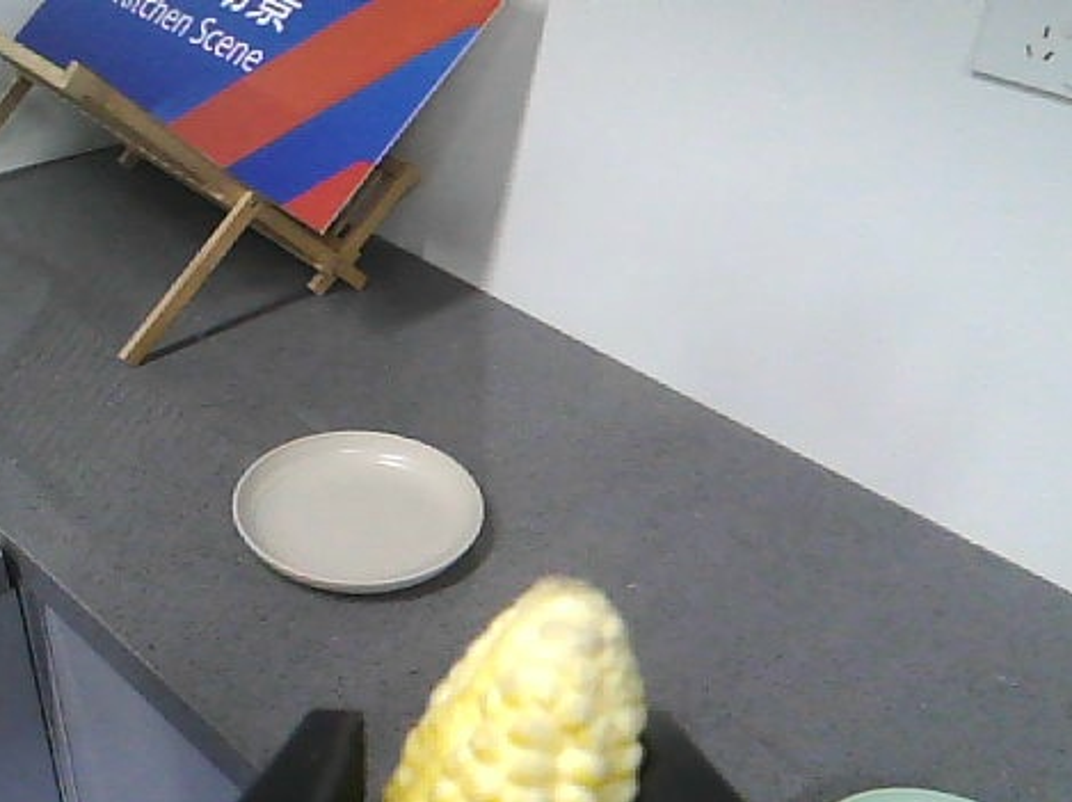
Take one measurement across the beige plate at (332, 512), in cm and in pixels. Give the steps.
Real span ~ 19.1 cm
Endpoints: (232, 512), (485, 512)
Apparent span = 485 - 232 = 253 px
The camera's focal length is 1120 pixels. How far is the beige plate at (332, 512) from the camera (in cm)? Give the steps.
Distance = focal length * real span / apparent span = 1120 * 19.1 / 253 = 84.6 cm
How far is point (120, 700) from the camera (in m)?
0.83
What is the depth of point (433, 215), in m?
1.23
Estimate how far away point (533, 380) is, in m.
1.06
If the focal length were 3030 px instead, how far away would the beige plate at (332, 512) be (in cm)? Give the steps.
Distance = focal length * real span / apparent span = 3030 * 19.1 / 253 = 228.7 cm
